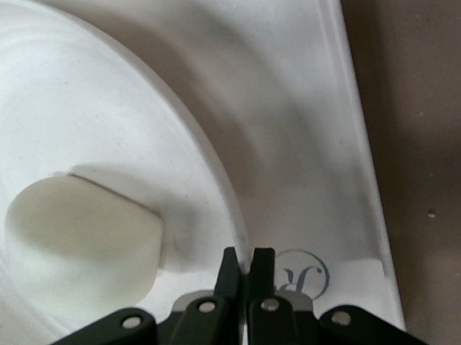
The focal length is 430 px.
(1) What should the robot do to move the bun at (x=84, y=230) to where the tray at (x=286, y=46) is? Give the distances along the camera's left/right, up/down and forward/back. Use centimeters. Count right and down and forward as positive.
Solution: [8.2, -7.1, -2.5]
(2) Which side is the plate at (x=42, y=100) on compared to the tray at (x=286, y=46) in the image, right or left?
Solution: left
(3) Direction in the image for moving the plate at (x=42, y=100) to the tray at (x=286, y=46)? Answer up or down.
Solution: up
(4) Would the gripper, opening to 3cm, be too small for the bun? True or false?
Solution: true
